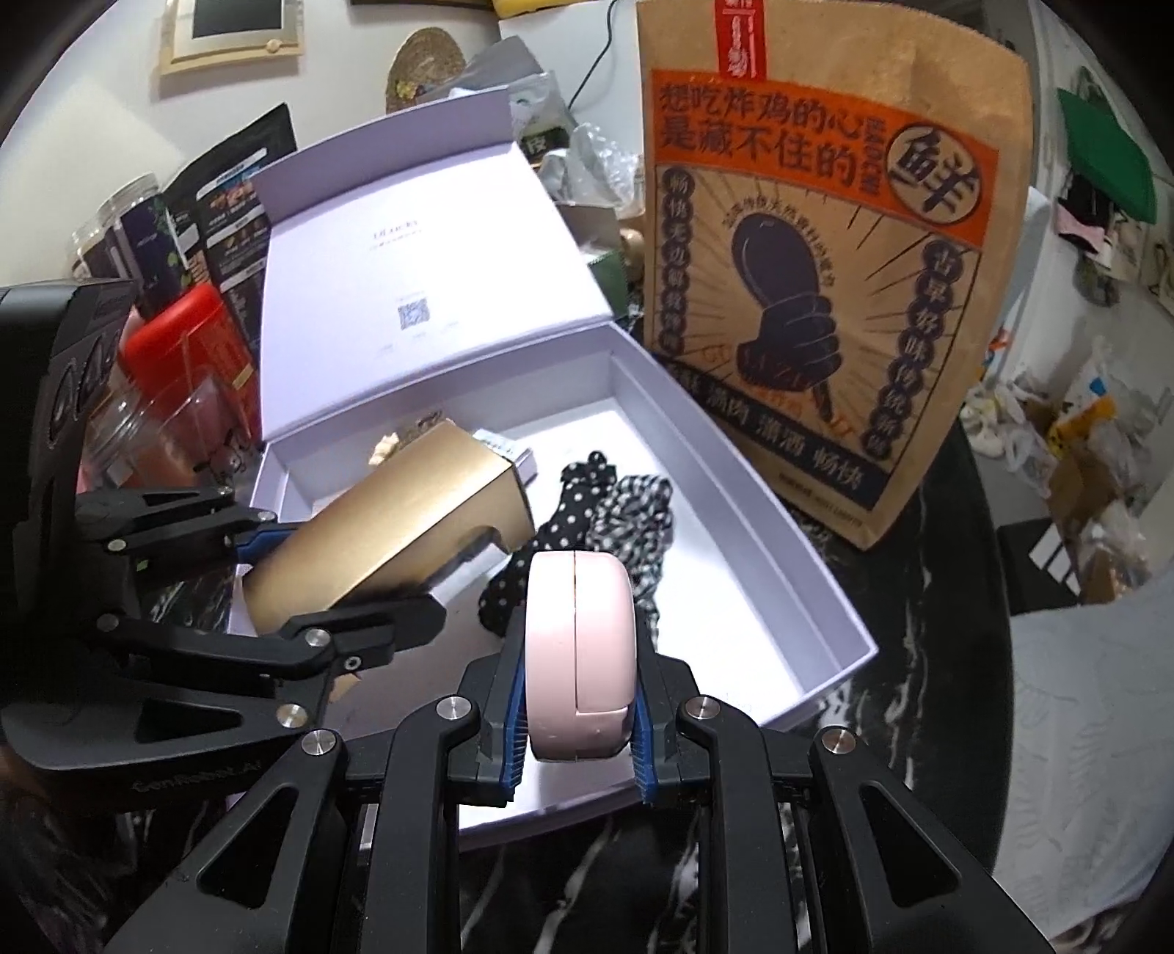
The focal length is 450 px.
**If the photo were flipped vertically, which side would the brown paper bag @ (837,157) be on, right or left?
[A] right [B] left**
[A] right

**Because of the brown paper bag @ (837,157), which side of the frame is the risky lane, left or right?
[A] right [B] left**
[A] right

